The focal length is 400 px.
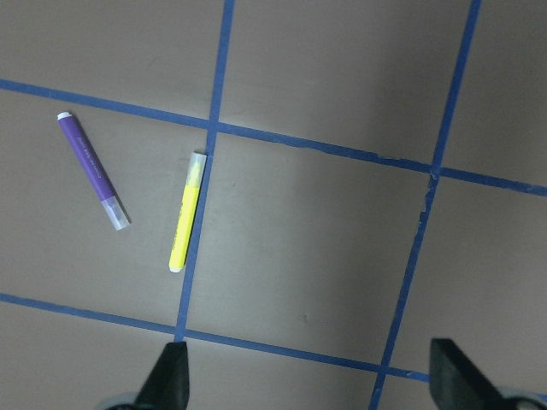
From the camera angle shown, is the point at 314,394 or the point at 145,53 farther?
the point at 314,394

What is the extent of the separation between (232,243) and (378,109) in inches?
8.29

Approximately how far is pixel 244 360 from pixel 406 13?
415 mm

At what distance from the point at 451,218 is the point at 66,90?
1.401ft

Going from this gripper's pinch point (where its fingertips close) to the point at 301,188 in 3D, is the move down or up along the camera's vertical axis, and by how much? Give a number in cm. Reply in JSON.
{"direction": "up", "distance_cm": 7.7}

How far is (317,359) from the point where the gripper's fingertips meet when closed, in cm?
33.1

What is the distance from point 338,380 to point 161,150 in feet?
1.097

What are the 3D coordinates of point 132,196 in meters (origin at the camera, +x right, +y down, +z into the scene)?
(-0.154, -0.011, 0.426)

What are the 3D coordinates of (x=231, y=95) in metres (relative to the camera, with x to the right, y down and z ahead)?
(-0.046, -0.114, 0.405)

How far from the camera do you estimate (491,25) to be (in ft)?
1.288

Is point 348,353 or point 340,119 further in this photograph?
point 348,353

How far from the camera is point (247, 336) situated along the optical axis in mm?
460

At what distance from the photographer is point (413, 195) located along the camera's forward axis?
42.7 centimetres

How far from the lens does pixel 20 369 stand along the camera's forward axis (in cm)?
46.8

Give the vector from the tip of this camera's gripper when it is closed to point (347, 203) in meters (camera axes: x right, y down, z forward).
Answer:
(0.065, -0.061, 0.268)

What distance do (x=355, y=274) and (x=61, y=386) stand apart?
0.375m

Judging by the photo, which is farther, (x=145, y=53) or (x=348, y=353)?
(x=348, y=353)

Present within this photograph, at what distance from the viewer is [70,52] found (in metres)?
0.397

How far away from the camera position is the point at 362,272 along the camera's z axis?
17.48 inches

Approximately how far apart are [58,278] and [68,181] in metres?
0.113

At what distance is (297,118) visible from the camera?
1.346 ft

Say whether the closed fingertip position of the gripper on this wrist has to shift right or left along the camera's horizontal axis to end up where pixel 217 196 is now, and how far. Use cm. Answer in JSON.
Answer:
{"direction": "left", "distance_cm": 7.5}

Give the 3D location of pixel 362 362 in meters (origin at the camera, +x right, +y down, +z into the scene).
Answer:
(0.102, 0.184, 0.467)

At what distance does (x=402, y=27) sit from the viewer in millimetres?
393

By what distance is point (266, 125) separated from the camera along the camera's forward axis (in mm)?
412
